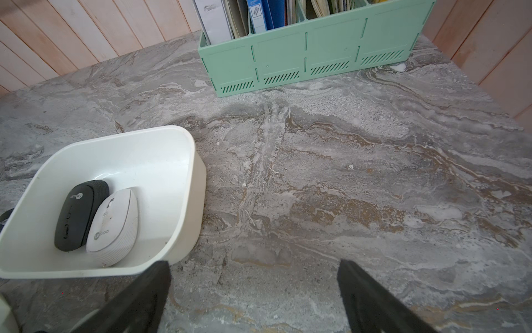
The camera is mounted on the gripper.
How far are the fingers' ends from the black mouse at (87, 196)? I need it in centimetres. ~30.2 cm
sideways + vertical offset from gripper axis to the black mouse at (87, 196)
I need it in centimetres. 24.7 cm to the left and 7.3 cm down
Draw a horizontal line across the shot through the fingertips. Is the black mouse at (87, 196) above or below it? above
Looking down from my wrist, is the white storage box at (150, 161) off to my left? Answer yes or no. yes
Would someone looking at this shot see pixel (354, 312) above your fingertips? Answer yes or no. no
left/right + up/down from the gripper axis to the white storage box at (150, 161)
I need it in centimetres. 17.4 cm to the left and 4.5 cm down
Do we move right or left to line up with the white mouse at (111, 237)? left
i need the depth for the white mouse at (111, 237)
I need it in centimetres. ~22.9 cm
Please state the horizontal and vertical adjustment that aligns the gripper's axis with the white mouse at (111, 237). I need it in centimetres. 17.8 cm to the left and 9.0 cm down
